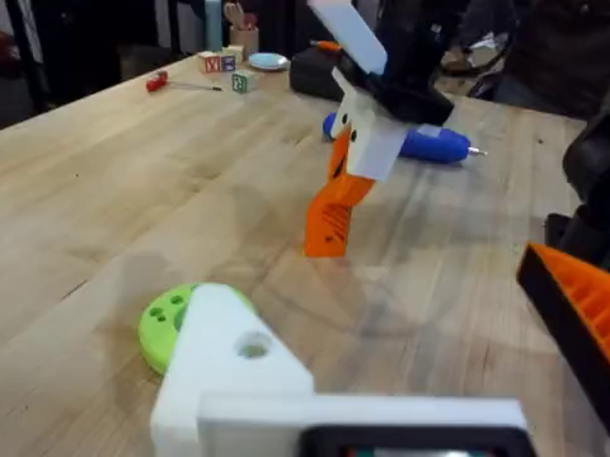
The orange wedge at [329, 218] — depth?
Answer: about 0.433 meters
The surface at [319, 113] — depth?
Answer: about 0.769 meters
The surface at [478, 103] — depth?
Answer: about 0.870 meters
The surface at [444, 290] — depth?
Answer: about 0.434 meters
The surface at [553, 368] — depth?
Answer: about 0.367 meters
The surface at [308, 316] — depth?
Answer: about 0.392 meters
